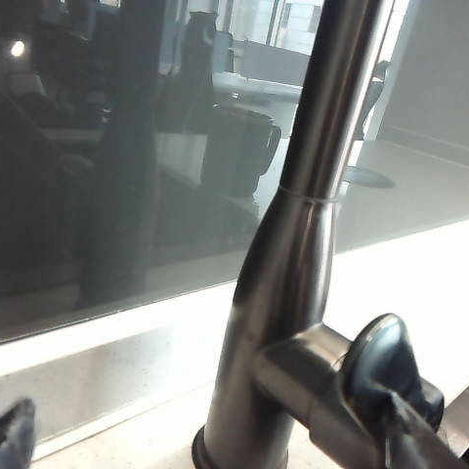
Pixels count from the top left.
[INFO] hand move to the faucet at (362, 400): right: 3.3 centimetres; up: 0.1 centimetres; forward: 0.3 centimetres
